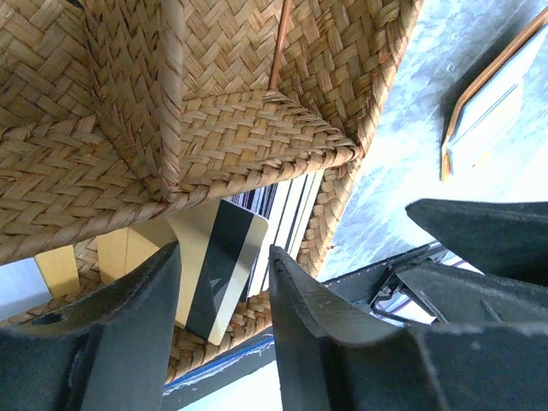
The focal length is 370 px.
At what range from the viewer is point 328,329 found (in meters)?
0.070

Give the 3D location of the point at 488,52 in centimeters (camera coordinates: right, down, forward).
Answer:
(17.1, -12.2, 31.2)

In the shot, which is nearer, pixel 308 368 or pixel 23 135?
pixel 308 368

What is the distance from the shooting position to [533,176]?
71.1cm

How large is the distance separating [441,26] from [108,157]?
0.755 ft

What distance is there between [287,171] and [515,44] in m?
0.254

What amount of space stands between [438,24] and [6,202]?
0.257 metres

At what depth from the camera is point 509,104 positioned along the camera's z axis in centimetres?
39.3

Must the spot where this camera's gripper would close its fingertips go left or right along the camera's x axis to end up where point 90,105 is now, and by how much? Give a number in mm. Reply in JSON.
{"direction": "left", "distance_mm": 44}

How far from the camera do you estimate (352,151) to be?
0.150 meters

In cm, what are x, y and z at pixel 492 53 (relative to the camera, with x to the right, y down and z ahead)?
(17.8, -12.5, 31.9)

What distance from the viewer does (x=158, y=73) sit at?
8.6 cm

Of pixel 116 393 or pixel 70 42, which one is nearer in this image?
pixel 116 393

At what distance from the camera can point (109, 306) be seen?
3.16 inches

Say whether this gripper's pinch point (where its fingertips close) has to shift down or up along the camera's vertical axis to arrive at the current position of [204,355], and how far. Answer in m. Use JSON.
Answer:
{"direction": "down", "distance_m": 0.056}

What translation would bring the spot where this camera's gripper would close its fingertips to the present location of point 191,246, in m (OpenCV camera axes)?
(-0.012, -0.003, -0.006)

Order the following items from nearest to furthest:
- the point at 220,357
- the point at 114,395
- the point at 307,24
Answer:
the point at 114,395
the point at 307,24
the point at 220,357

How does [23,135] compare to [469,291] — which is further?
[469,291]

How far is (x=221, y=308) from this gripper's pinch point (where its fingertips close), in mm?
27

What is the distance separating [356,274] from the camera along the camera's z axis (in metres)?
0.444

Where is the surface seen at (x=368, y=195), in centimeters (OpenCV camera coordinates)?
(8.1, -0.8, 33.1)

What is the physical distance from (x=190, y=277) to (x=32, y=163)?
7.3 cm

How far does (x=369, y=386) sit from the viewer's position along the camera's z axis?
53mm

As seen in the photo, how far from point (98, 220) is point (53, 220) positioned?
0.45 inches

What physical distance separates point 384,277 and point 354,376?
1.585 feet

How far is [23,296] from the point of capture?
0.156 m

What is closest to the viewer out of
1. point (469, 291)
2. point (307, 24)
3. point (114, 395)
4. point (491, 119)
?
point (114, 395)
